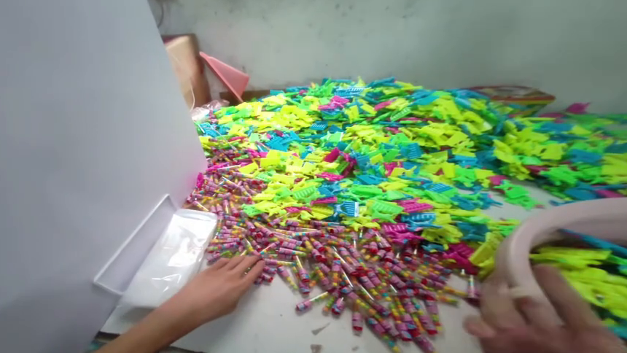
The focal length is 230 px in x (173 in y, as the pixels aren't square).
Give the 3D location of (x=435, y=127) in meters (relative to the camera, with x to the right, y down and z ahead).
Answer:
(0.307, -0.165, 0.788)

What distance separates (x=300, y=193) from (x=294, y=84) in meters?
0.832

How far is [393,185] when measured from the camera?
2.054 ft

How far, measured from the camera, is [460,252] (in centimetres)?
47.3

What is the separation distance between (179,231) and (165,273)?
0.115 metres

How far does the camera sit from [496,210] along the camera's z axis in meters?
0.639

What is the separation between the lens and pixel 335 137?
0.769 m

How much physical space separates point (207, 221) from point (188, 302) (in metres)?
0.229

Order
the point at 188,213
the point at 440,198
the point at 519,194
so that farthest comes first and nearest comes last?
the point at 519,194
the point at 440,198
the point at 188,213

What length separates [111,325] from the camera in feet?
0.766

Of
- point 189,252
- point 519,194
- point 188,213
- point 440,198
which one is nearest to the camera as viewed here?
point 189,252

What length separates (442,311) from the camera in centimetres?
36.7

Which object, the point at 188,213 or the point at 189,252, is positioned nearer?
the point at 189,252

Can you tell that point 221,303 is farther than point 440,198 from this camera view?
No

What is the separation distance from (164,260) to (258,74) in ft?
3.574

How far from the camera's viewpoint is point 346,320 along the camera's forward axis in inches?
12.76

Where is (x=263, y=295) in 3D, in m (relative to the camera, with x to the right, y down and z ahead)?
(-0.077, 0.257, 0.331)

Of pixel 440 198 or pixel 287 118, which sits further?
pixel 287 118

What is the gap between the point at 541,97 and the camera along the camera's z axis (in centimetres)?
110.0

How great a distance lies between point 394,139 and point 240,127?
455 mm

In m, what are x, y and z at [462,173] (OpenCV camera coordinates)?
(0.357, 0.001, 0.727)

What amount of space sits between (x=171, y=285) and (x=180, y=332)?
0.342ft

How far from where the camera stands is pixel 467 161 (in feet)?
2.477
